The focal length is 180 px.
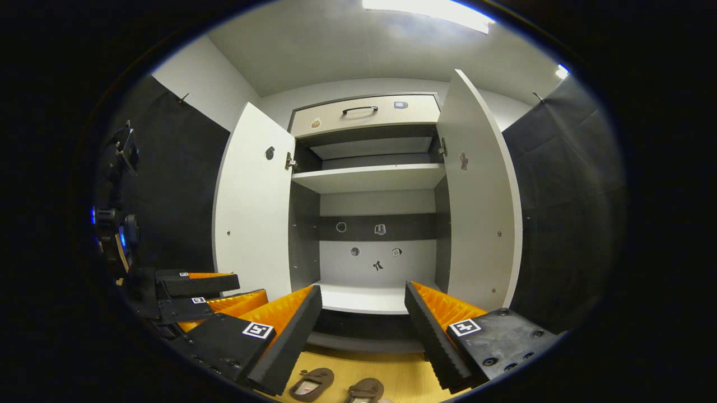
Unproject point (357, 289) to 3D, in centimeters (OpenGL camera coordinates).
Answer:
(-0.7, -37.0, -63.0)

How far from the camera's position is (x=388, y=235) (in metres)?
0.726

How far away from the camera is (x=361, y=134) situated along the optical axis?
0.591m

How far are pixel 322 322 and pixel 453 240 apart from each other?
2.078 feet

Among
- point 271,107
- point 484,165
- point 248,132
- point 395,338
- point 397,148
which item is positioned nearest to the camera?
point 484,165

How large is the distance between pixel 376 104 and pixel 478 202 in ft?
1.649

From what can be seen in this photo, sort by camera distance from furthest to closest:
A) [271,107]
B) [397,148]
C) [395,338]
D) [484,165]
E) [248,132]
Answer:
[271,107]
[397,148]
[395,338]
[248,132]
[484,165]

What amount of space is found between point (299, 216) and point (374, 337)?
0.589 metres

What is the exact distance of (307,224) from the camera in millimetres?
677

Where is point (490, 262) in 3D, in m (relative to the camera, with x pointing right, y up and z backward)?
(0.217, -0.106, -0.225)

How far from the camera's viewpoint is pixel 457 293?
33.5cm

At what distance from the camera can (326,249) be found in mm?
766

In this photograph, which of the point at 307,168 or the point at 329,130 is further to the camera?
the point at 307,168

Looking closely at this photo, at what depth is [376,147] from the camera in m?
0.714

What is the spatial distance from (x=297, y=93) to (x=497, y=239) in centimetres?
249.8

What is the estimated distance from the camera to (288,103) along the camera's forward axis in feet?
5.691

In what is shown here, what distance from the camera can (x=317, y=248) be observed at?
751 mm

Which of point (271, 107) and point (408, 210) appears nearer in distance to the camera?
point (408, 210)

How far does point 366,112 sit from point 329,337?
0.927 meters

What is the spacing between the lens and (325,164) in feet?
2.760

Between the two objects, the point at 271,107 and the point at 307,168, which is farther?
the point at 271,107

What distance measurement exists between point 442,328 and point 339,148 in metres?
0.742

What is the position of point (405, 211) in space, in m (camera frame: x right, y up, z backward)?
(0.193, -0.025, -0.731)
